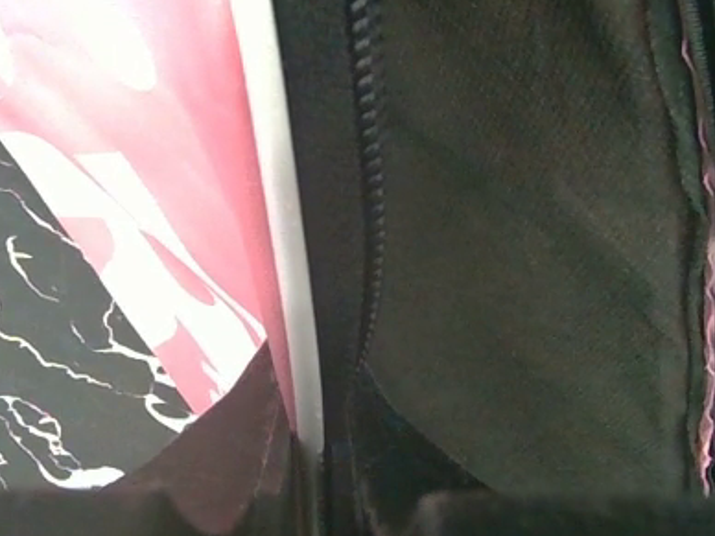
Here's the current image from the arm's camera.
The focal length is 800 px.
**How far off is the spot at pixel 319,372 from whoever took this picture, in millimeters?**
108 millimeters

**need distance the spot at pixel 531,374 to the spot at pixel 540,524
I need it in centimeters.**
25.3 centimeters

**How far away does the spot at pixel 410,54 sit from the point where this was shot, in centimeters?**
21.9 centimeters

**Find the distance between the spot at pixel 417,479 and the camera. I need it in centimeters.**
8.3 centimeters

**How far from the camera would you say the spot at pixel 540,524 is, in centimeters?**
3.4 centimeters

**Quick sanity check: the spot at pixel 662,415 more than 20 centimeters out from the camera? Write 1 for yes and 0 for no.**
1

